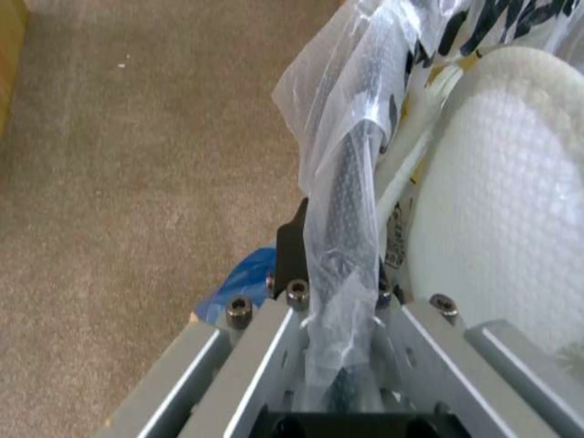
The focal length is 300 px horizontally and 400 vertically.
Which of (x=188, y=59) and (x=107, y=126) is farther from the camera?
(x=188, y=59)

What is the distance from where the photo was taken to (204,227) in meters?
0.47

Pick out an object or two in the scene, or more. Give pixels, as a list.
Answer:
- slipper (505, 207)
- crinkly bag (340, 201)

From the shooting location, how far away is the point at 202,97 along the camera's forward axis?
56.1 cm

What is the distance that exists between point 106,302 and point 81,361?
61 millimetres

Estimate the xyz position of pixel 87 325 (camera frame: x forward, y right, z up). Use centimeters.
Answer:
(38.9, -27.0, -10.3)

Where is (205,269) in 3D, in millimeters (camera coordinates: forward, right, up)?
(447, -129, -54)

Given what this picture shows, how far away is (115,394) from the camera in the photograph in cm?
36.9

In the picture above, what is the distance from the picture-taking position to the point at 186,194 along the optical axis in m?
0.48

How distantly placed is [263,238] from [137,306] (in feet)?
0.64

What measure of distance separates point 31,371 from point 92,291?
91 millimetres

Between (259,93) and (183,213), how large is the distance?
0.802 ft

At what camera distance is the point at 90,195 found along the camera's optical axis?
45.0 cm

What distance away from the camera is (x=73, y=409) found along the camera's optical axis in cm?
35.5

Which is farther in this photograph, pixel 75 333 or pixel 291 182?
pixel 291 182

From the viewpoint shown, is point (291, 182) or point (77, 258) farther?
point (291, 182)

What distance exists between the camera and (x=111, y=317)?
398 millimetres

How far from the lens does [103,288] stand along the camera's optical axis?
408mm
